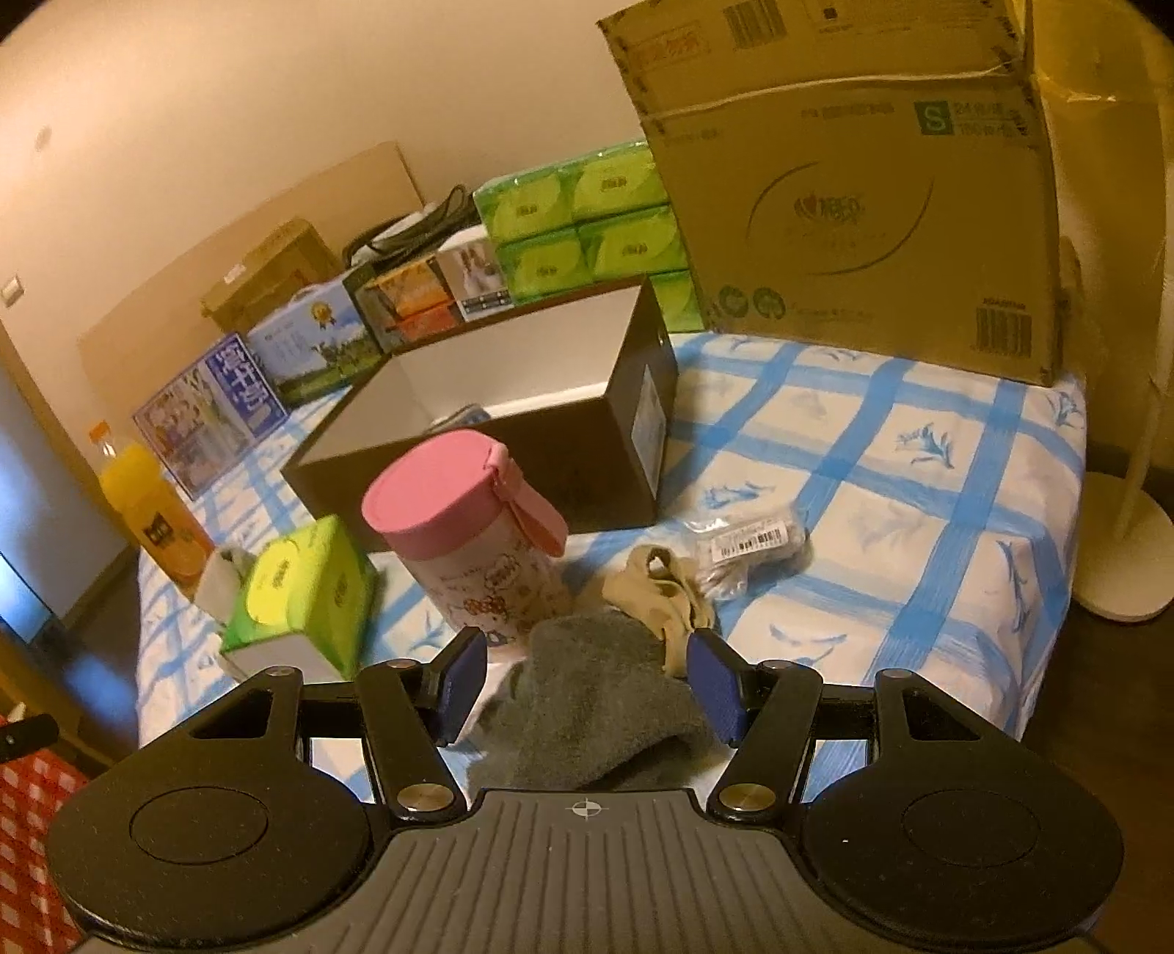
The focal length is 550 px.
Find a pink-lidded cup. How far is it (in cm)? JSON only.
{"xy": [469, 543], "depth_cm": 30.7}
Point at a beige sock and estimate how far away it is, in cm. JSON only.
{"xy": [664, 587], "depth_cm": 33.7}
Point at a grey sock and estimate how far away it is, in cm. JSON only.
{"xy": [594, 708], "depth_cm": 25.3}
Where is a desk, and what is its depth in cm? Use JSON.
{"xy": [880, 470], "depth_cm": 37.3}
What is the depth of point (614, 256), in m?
0.63
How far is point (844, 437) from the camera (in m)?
0.41
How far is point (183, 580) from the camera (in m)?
0.58
